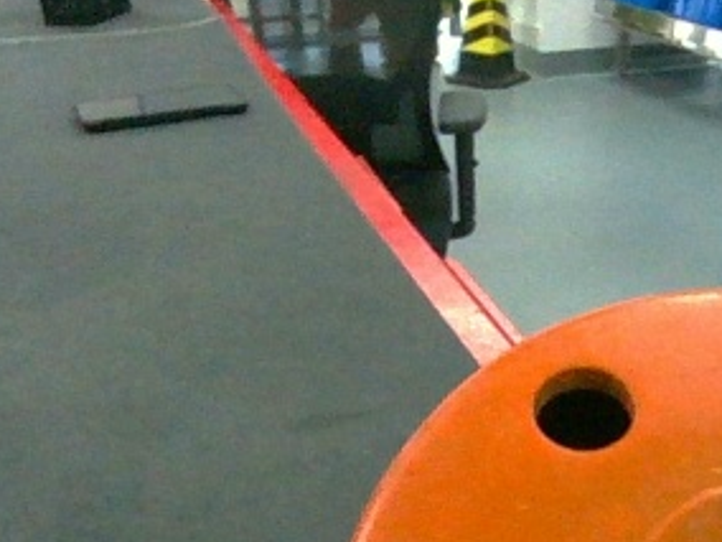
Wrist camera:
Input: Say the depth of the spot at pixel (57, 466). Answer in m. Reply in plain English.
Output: Seen from the camera, the spot at pixel (57, 466) lies at a depth of 0.533 m.
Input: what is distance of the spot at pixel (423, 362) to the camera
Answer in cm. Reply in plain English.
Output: Along the camera's viewing axis, the spot at pixel (423, 362) is 61.5 cm out.
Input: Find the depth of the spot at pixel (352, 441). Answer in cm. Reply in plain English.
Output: The camera sees the spot at pixel (352, 441) at a depth of 53.8 cm.
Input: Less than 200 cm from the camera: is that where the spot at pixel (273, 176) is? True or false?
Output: true
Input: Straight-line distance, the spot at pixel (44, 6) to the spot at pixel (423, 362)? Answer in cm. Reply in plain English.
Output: A string stretched from the spot at pixel (44, 6) to the spot at pixel (423, 362) would measure 122.0 cm.
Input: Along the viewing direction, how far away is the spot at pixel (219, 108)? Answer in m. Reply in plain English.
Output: In camera coordinates, the spot at pixel (219, 108) has a depth of 1.145 m.
